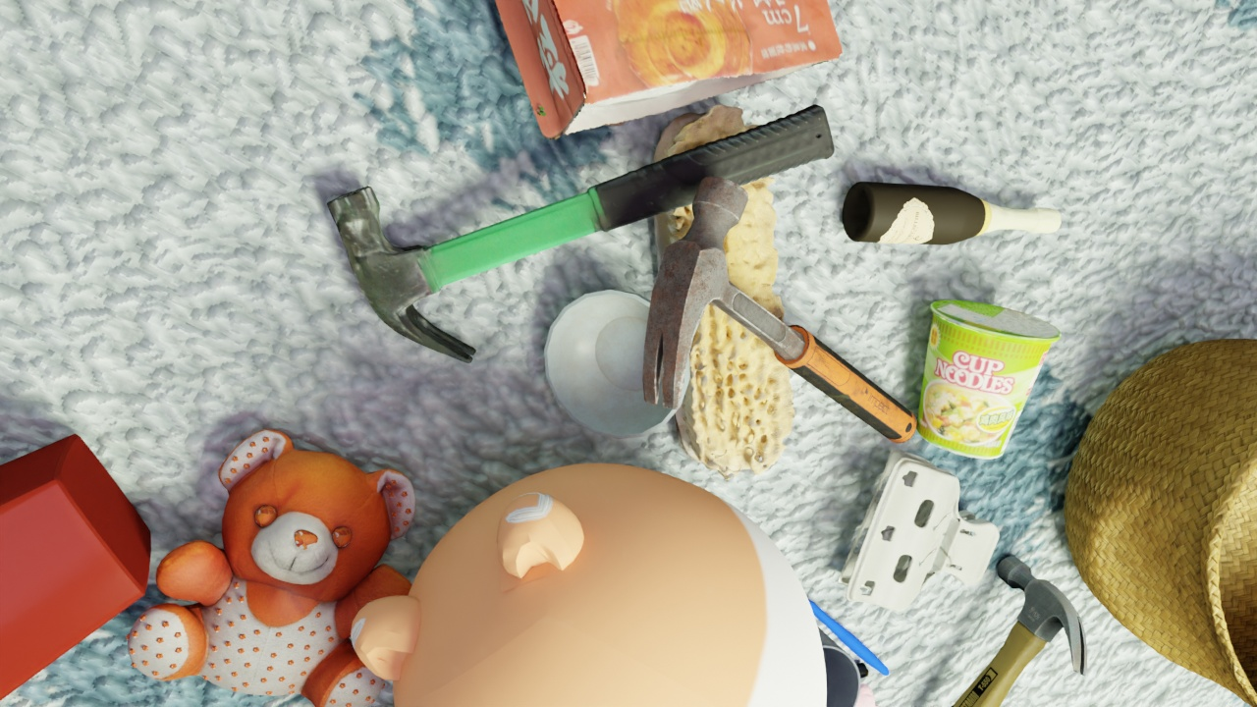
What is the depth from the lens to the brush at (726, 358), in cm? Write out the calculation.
Edges: (714, 105), (757, 473)
Real size parallel to the image plane ~ 27.0 cm
Size in the image = sqrt((757 - 714)**2 + (473 - 105)**2) = 371 px
Focal length ~ 900 px
Depth = focal length * real size / size in the image = 900 * 27.0 / 371 = 65.5 cm
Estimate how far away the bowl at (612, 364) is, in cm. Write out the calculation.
Edges: (610, 290), (610, 435)
Real size parallel to the image plane ~ 10.3 cm
Size in the image = 435 - 290 = 145 px
Depth = focal length * real size / size in the image = 900 * 10.3 / 145 = 63.9 cm
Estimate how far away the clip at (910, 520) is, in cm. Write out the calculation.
Edges: (949, 472), (889, 610)
Real size parallel to the image plane ~ 12.8 cm
Size in the image = sqrt((949 - 889)**2 + (610 - 472)**2) = 150 px
Depth = focal length * real size / size in the image = 900 * 12.8 / 150 = 76.8 cm
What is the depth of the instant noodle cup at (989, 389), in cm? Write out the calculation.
Edges: (999, 306), (958, 454)
Real size parallel to the image plane ~ 12.3 cm
Size in the image = sqrt((999 - 958)**2 + (454 - 306)**2) = 154 px
Depth = focal length * real size / size in the image = 900 * 12.3 / 154 = 71.9 cm
